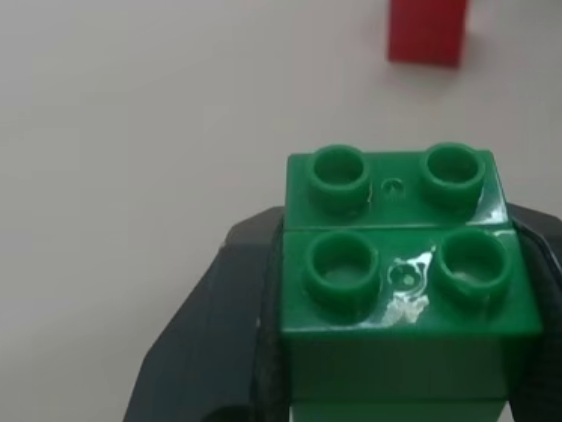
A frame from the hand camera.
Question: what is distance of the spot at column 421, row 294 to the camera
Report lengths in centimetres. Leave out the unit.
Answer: 7.3

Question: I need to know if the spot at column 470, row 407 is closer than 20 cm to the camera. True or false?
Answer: true

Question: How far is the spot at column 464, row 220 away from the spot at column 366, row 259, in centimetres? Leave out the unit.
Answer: 1.6

